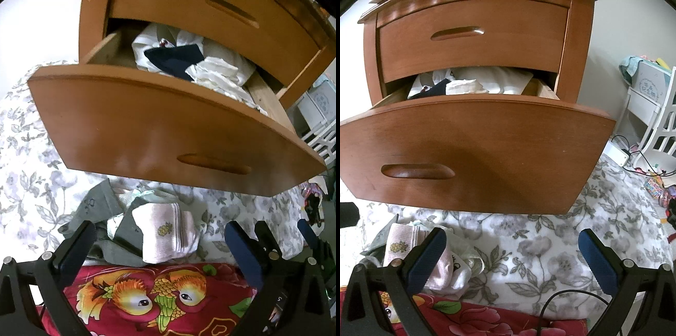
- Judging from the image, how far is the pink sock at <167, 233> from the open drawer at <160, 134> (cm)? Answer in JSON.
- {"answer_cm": 13}
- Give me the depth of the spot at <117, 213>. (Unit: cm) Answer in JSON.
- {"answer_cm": 24}
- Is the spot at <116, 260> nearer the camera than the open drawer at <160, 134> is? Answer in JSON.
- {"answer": false}
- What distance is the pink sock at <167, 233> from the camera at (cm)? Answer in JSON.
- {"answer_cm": 20}
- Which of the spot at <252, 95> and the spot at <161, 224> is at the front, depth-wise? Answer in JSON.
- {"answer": "spot at <161, 224>"}
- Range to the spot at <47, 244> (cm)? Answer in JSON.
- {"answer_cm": 22}
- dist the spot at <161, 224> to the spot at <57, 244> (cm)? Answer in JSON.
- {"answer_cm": 22}
